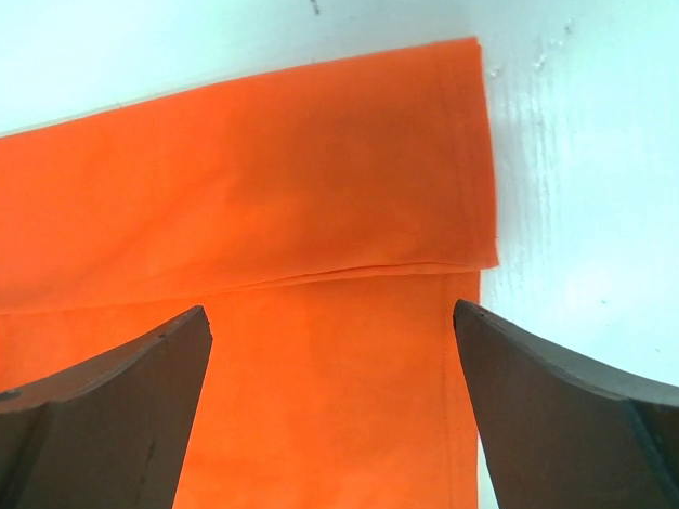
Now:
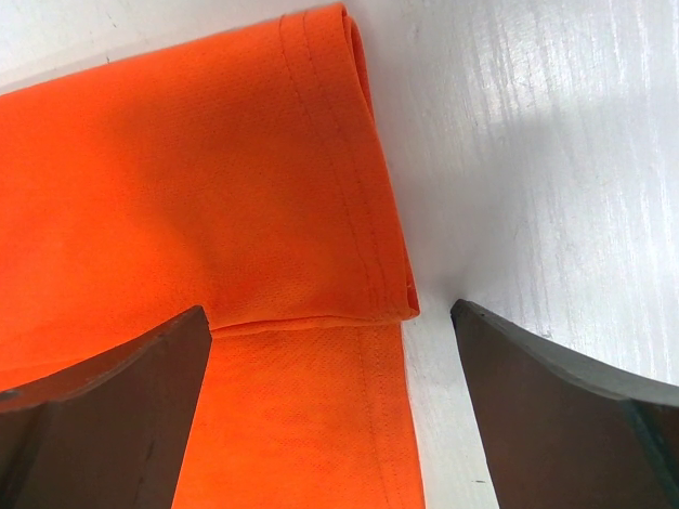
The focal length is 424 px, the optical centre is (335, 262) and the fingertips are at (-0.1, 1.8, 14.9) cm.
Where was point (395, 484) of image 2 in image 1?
[456, 425]
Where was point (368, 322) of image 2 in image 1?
[459, 267]
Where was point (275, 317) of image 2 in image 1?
[385, 263]
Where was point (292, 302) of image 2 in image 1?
[401, 252]
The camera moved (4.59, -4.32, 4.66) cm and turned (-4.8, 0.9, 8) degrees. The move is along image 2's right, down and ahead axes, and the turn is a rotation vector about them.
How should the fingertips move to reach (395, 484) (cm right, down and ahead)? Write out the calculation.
Same point in image 1: (456, 425)
Lens distortion: small
With the camera's turn undone = (456, 425) rotated by (4.8, -0.9, -8) degrees = (464, 368)
Shift in y = 368 - 484 = -116 px
Pixels from centre = 368 - 262 = 106 px
Depth = (focal length * move down - pixels from centre * move ahead) / shift = (424 * (-4.32) - 106 * 4.66) / (-116) = (-1831.68 - 493.96) / (-116) = -2325.64 / (-116) = 20.0 cm
Right of the camera = (x - centre x) * depth / focal length = (395 - 335) * 20.0 / 424 = 2.8 cm
Down from the camera = (y - centre y) * depth / focal length = (484 - 262) * 20.0 / 424 = 10.5 cm
Offset = (right, down, depth) - fingertips = (2.8, 10.5, 20.0) - (-0.1, 1.8, 14.9) = (2.9, 8.7, 5.1) cm
Between the fingers? no
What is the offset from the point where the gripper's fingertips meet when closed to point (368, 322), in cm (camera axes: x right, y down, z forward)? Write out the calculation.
Same point in image 1: (459, 267)
Lens distortion: small
With the camera's turn undone = (459, 267) rotated by (4.8, -0.9, -8) degrees = (449, 215)
Shift in y = 215 - 322 = -107 px
Pixels from centre = 215 - 262 = -47 px
Depth = (focal length * move down - pixels from centre * move ahead) / shift = (424 * (-4.32) - (-47) * 4.66) / (-107) = (-1831.68 - (-219.02)) / (-107) = -1612.66 / (-107) = 15.1 cm
Right of the camera = (x - centre x) * depth / focal length = (368 - 335) * 15.1 / 424 = 1.2 cm
Down from the camera = (y - centre y) * depth / focal length = (322 - 262) * 15.1 / 424 = 2.1 cm
Offset = (right, down, depth) - fingertips = (1.2, 2.1, 15.1) - (-0.1, 1.8, 14.9) = (1.3, 0.3, 0.2) cm
Between the fingers? yes
